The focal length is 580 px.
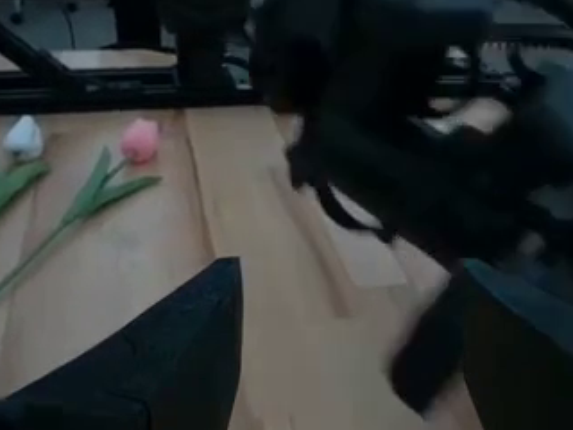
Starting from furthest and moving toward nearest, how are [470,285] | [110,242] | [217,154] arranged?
[217,154] > [110,242] > [470,285]

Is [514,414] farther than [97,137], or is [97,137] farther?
[97,137]

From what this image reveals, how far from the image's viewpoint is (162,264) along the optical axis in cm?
42.2

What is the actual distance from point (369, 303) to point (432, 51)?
0.208 metres

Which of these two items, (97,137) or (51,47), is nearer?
(97,137)

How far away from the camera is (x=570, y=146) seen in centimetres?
23.5

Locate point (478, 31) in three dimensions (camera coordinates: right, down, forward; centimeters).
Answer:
(8.2, -7.8, 24.2)

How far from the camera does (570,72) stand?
257 mm

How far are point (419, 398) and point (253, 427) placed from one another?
116 millimetres

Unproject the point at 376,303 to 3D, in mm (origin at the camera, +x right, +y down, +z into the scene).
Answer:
(62, 61, 405)

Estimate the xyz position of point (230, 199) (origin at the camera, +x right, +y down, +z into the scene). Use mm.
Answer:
(-47, -13, 494)

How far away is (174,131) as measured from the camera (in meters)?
0.585

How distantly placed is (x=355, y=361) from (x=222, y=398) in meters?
0.283

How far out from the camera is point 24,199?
0.473 meters

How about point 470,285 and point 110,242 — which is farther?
point 110,242

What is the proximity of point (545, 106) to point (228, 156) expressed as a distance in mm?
357

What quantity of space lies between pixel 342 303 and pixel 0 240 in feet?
0.828

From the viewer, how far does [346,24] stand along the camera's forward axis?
0.823 feet

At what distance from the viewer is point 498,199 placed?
0.843 ft

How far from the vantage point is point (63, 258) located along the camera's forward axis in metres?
0.420

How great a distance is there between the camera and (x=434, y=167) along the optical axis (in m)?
0.270

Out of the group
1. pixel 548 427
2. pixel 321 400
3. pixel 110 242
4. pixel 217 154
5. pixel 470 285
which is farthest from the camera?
pixel 217 154

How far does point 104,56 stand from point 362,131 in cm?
52.6
